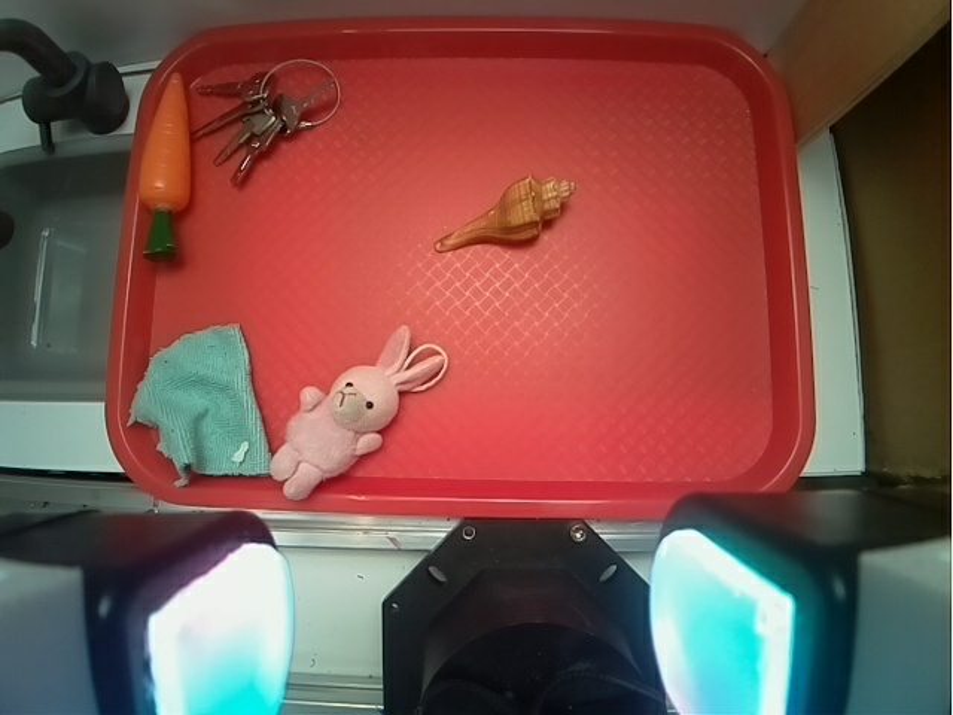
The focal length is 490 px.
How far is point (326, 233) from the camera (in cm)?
30.5
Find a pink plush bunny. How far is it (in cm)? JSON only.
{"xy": [349, 413], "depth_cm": 25.9}
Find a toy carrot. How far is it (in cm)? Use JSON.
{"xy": [163, 157], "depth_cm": 29.4}
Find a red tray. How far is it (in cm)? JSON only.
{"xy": [624, 343], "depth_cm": 29.1}
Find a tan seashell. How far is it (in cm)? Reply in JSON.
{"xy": [508, 215], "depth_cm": 28.2}
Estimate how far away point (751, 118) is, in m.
0.304
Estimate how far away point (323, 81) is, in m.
0.317
